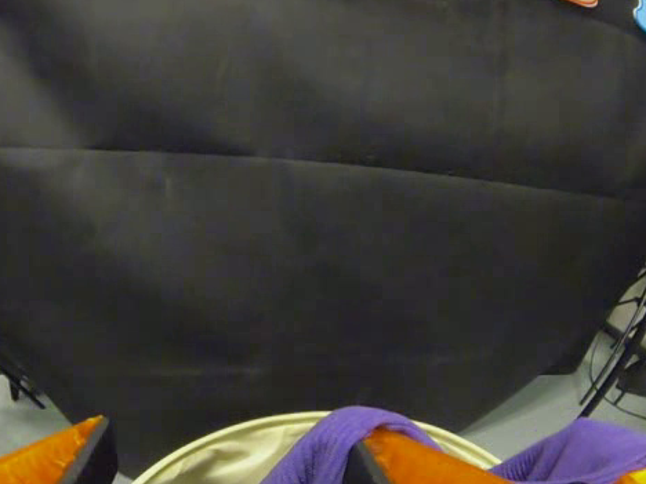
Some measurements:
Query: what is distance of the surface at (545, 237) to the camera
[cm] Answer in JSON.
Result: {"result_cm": 65.0}
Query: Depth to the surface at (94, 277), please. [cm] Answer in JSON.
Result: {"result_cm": 52.4}
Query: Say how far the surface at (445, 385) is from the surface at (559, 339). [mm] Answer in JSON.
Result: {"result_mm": 261}
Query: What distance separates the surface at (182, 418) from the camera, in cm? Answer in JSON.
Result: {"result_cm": 66.8}
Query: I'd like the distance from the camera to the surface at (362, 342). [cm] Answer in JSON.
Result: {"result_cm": 68.5}
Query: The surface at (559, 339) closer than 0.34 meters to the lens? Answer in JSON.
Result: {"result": false}
